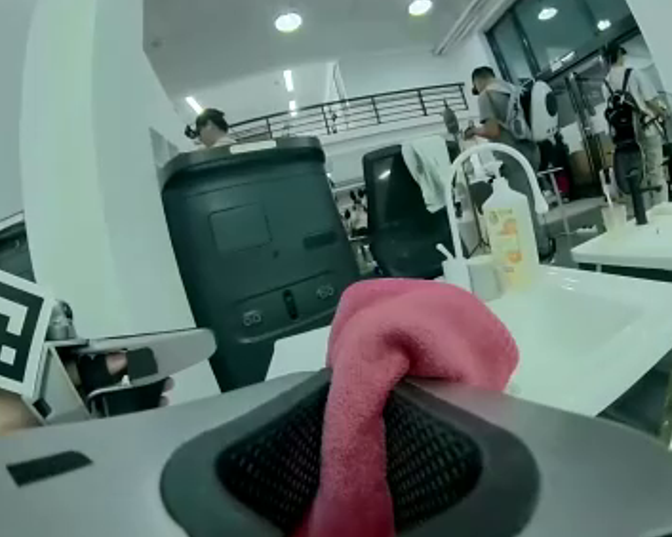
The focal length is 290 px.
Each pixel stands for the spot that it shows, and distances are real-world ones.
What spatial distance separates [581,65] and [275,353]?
618.6 cm

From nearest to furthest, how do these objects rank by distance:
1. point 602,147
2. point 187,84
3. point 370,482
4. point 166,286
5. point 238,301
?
1. point 370,482
2. point 166,286
3. point 238,301
4. point 602,147
5. point 187,84

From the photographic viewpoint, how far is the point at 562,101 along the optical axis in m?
3.94

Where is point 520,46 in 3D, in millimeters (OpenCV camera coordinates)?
(3816, -4511, 4159)

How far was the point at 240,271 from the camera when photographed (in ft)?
2.58

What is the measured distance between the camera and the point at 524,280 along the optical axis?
1.922ft

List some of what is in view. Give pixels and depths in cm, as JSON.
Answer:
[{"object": "cloth", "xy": [360, 425], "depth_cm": 9.3}]

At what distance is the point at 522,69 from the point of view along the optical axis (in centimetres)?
443.3

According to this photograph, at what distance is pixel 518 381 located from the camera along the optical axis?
0.34 metres

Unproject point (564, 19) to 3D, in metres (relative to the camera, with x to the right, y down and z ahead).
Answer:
(3.967, -4.213, 2.952)

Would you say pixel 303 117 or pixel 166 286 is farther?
pixel 303 117

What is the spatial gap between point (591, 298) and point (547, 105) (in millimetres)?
1943

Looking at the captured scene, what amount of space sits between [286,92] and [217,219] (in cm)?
583.4

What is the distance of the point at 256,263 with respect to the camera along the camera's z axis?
0.80 metres

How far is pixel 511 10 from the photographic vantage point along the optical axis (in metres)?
3.85

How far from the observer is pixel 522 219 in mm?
561

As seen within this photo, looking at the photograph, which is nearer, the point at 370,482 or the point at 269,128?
the point at 370,482

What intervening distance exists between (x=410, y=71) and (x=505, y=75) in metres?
2.23
